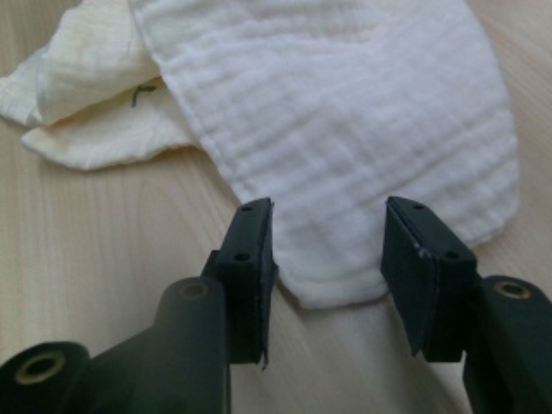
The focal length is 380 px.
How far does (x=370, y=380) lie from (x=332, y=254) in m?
0.034

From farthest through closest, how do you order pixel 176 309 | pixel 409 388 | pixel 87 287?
pixel 87 287 → pixel 409 388 → pixel 176 309

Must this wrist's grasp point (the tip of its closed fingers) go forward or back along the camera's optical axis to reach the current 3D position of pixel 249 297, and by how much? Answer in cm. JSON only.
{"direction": "back", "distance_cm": 4.1}

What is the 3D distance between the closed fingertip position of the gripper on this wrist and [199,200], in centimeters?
4.5

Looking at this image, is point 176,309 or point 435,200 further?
point 435,200

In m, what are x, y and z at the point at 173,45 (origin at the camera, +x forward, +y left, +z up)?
(0.139, 0.037, 0.059)

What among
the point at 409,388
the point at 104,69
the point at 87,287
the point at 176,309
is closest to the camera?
the point at 176,309

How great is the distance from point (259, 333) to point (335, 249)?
2.9 centimetres

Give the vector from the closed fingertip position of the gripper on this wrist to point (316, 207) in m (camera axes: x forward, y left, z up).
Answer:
(-0.014, 0.004, 0.006)

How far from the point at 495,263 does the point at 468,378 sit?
46 mm

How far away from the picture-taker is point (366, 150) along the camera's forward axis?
11.8 centimetres

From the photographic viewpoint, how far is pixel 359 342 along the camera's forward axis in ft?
0.325

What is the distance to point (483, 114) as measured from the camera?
0.357 feet

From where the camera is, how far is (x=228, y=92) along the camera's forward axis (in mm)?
134

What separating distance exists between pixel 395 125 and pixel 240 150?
5.2 cm

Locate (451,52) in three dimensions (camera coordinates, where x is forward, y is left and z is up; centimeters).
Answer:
(12.0, -5.8, 5.1)

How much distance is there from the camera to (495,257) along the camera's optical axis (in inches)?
4.02

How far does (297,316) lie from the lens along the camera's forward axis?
0.340ft

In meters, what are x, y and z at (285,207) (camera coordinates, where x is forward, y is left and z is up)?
(0.101, -0.003, 0.000)

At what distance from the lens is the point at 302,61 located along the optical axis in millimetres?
134

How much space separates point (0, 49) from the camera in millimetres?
194

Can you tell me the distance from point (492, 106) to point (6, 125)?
0.620 ft

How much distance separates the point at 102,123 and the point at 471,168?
0.134 meters

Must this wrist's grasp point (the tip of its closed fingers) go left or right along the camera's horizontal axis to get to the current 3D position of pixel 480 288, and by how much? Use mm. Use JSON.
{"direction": "right", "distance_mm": 21}

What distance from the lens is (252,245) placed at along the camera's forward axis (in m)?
0.075

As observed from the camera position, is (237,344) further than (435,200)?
No
